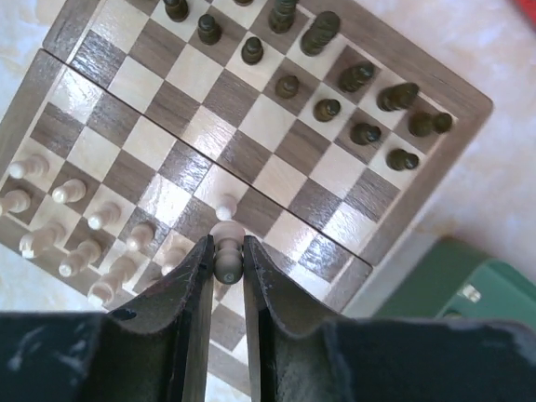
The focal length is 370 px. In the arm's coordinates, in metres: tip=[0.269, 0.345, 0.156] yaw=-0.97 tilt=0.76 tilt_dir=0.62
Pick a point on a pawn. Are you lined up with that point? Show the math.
Pawn: at (175, 4)
Spot straight below the gripper: (229, 239)
Offset right in the image ≈ -0.036 m
Offset up in the image ≈ 0.128 m
Image right, in the arm's axes = (cos(yaw), sin(yaw)) = (cos(-0.97), sin(-0.97)) = (0.565, -0.825)
Image up, in the arm's axes = (-sin(yaw), cos(yaw)) = (0.825, 0.565)
Move = offset right × image right + offset up × image up = -0.036 × (0.565, -0.825) + 0.128 × (0.825, 0.565) = (0.085, 0.102) m
Target = tip + move = (0.269, 0.345) + (0.085, 0.102) = (0.354, 0.447) m
Length of the move = √(0.085² + 0.102²) = 0.133 m
Lined up (within 0.02 m)? 0.133 ≥ 0.02, so no
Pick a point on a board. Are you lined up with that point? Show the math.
Board: at (152, 115)
Spot straight below the gripper: (229, 239)
Offset right in the image ≈ -0.058 m
Offset up in the image ≈ 0.062 m
Image right, in the arm's axes = (cos(yaw), sin(yaw)) = (cos(-0.97), sin(-0.97)) = (0.565, -0.825)
Image up, in the arm's axes = (-sin(yaw), cos(yaw)) = (0.825, 0.565)
Move = offset right × image right + offset up × image up = -0.058 × (0.565, -0.825) + 0.062 × (0.825, 0.565) = (0.018, 0.083) m
Target = tip + move = (0.269, 0.345) + (0.018, 0.083) = (0.287, 0.428) m
Length of the move = √(0.018² + 0.083²) = 0.085 m
Lined up (within 0.02 m)? 0.085 ≥ 0.02, so no
